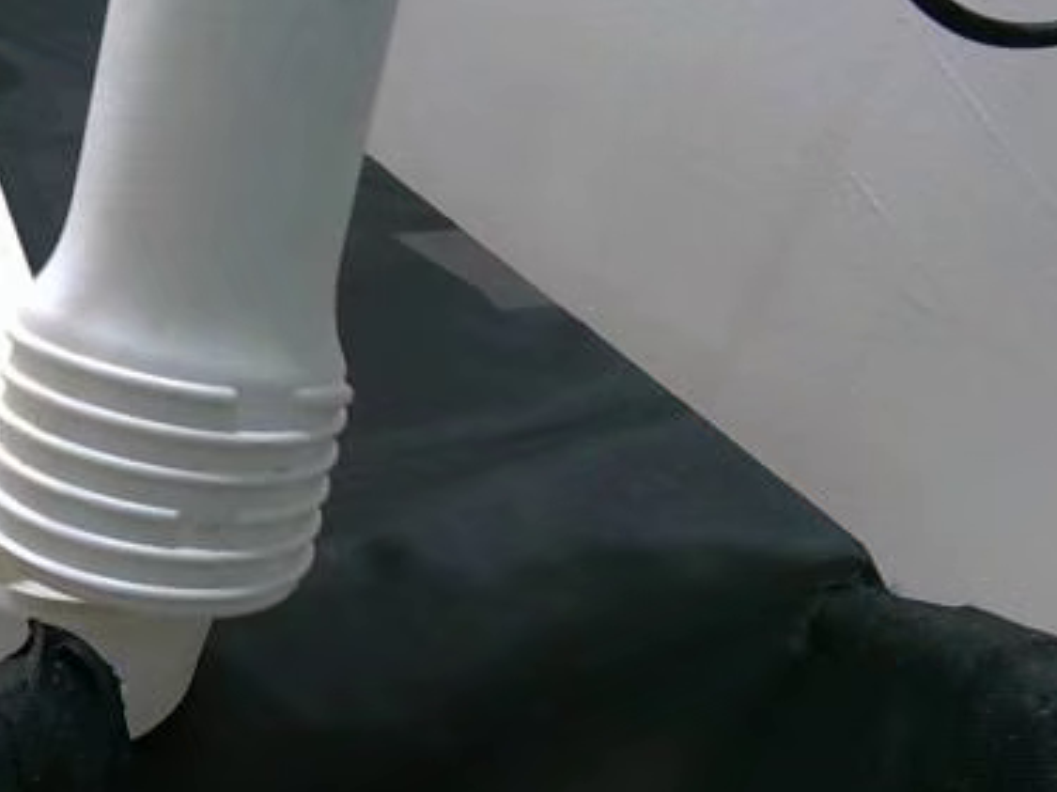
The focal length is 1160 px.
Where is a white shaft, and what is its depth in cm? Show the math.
Position in the image: (170, 412)
Endpoints: (73, 192), (342, 244)
Apparent span = √((342 - 73)² + (244 - 192)²) = 274 px
Real span ≈ 3.6 cm
Distance from the camera = focal length × real span / apparent span = 1160 × 3.6 / 274 = 15.2 cm
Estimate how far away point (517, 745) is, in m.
0.248
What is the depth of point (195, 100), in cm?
14.1
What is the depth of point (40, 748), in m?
0.086
